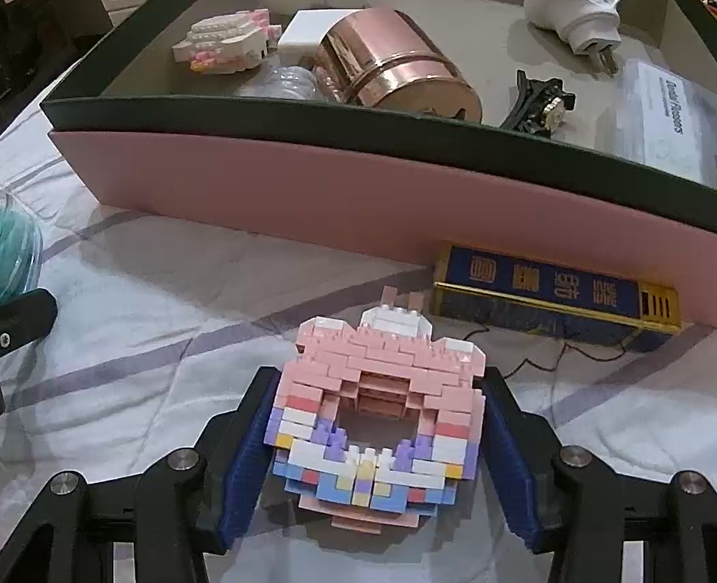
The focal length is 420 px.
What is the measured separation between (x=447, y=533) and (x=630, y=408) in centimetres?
6.7

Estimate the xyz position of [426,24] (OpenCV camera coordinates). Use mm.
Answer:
(37, -150, 203)

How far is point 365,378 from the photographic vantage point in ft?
0.332

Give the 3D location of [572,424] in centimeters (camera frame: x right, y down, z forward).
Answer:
(6.2, 4.0, 10.8)

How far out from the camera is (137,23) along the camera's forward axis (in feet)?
0.473

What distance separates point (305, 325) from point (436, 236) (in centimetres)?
4.6

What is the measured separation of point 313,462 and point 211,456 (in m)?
0.023

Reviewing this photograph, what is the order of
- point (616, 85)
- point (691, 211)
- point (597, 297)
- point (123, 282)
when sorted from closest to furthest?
point (691, 211)
point (597, 297)
point (123, 282)
point (616, 85)

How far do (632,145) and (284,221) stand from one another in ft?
0.396

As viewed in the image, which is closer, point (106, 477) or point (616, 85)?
point (106, 477)

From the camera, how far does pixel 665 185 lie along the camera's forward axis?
3.08 inches

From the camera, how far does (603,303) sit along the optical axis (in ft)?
0.352

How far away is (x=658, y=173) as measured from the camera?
77 mm

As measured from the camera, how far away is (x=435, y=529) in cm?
9.9

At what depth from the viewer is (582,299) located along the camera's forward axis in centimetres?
10.9

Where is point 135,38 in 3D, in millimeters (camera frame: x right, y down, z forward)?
(-102, -112, 147)

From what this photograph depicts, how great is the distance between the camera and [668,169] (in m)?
0.106

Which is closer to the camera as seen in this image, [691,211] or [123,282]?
[691,211]

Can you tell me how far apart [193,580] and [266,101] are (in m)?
0.100

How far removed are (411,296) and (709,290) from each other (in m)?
0.100

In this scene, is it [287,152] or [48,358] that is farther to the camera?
[48,358]

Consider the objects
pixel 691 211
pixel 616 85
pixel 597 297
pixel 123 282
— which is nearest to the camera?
pixel 691 211

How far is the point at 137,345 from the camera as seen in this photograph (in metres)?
0.130
